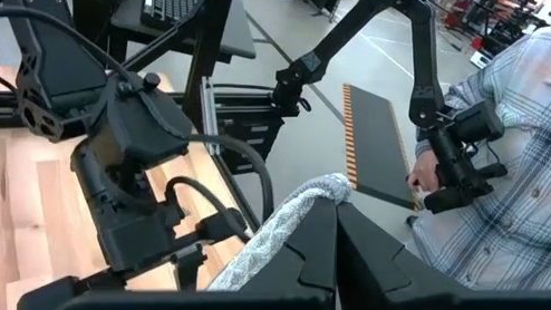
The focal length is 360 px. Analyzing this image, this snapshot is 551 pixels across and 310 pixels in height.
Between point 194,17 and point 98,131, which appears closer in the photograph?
point 98,131

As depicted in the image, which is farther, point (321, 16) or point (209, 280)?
point (321, 16)

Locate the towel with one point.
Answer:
[302, 205]

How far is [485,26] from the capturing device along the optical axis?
4523mm

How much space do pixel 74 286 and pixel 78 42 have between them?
0.670ft

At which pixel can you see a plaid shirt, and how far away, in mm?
(542,116), 625 mm

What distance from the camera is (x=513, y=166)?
661 mm

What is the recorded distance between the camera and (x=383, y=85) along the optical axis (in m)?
3.54

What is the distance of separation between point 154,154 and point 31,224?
1.037 feet

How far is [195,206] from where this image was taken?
0.60 m

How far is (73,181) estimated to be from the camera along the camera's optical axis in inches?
21.95

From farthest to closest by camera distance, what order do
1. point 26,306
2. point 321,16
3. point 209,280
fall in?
point 321,16, point 209,280, point 26,306

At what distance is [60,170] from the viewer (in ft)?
1.86

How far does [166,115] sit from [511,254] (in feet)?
2.33

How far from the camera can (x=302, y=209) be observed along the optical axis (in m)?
0.11

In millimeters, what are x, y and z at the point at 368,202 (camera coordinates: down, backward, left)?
(279, -2101, -552)

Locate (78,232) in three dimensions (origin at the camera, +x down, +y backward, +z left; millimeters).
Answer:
(104, -502, 264)

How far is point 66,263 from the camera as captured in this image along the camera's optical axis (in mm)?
465

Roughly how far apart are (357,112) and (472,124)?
2.35 m
